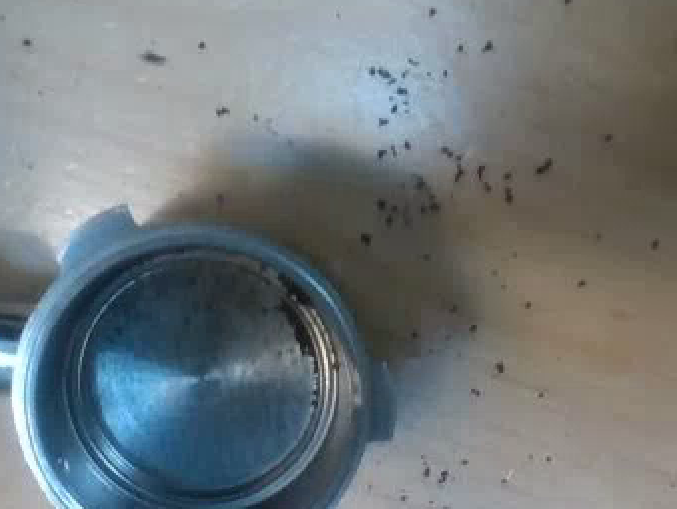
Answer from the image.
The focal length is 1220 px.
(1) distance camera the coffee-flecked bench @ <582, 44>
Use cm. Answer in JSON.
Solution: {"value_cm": 22.0}
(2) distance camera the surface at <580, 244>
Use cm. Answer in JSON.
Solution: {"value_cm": 22.6}
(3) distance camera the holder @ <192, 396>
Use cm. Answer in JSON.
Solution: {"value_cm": 23.2}
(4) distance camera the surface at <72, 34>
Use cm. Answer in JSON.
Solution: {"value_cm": 23.3}
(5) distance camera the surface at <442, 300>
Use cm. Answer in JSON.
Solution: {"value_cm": 23.2}
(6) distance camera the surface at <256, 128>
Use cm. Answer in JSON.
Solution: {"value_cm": 23.1}
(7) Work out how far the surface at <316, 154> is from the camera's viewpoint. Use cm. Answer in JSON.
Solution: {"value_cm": 23.0}
